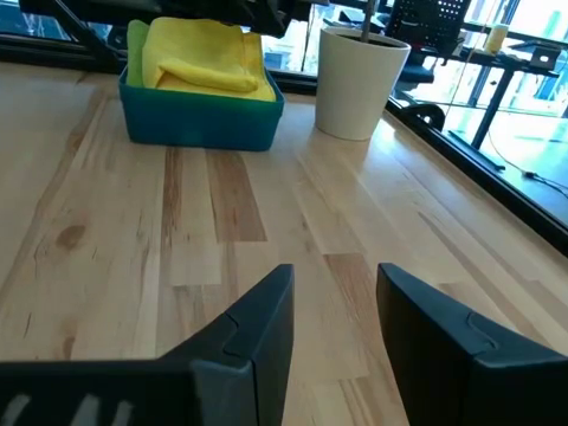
left or right the tray near column 200, row 121:
Left
gripper line to the tray near column 200, row 121, vertical (wrist cam):
Up 0.1 cm
lateral correction for the green towel near column 136, row 38:
Left 19.6 cm
